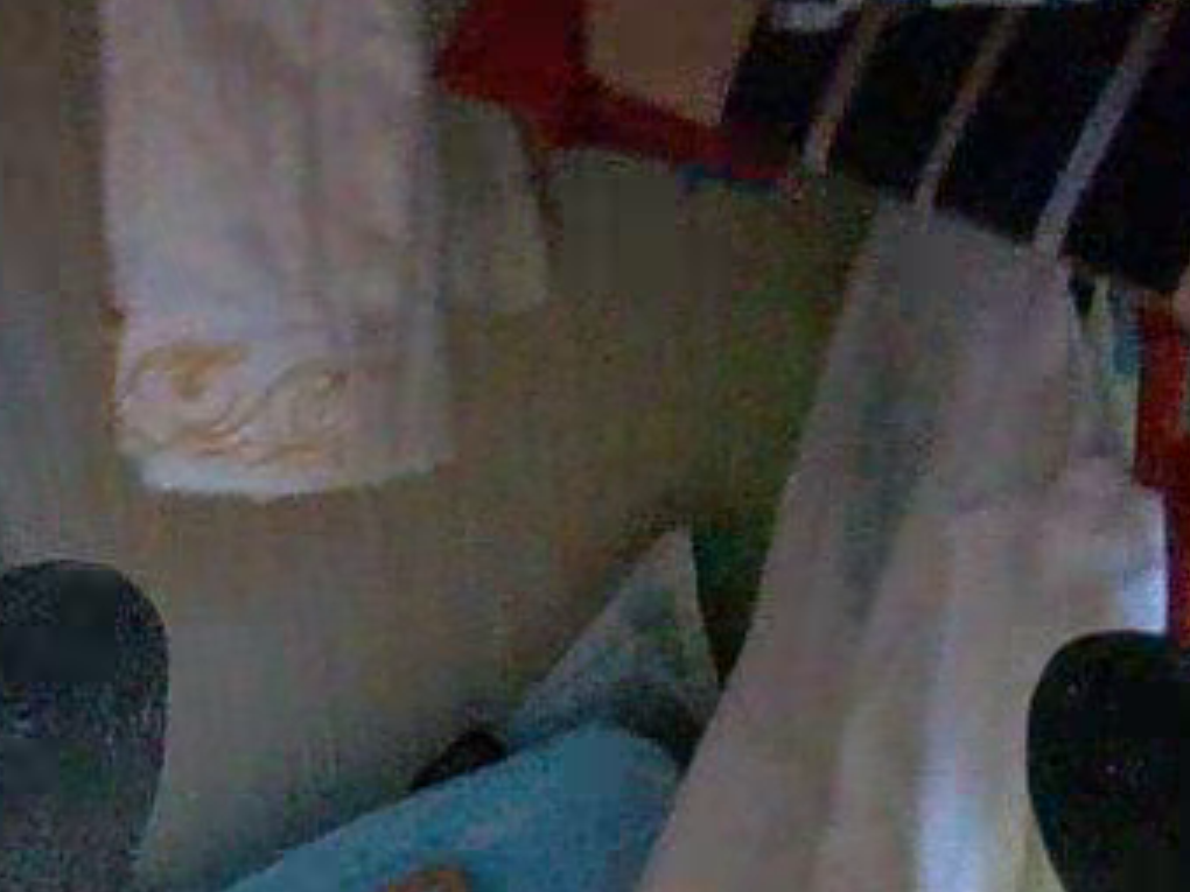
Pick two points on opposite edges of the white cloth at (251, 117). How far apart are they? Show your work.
Physical span ~ 7.5 cm
Endpoints: (103, 124), (431, 109)
Apparent span = sqrt((431 - 103)**2 + (124 - 109)**2) = 328 px
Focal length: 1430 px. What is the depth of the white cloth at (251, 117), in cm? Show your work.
Distance from the camera = focal length * physical span / apparent span = 1430 * 7.5 / 328 = 32.7 cm
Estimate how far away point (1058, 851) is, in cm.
10.1
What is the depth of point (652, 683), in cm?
58.6
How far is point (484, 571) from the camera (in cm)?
60.1
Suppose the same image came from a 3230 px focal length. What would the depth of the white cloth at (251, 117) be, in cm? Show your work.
Distance from the camera = focal length * physical span / apparent span = 3230 * 7.5 / 328 = 73.9 cm
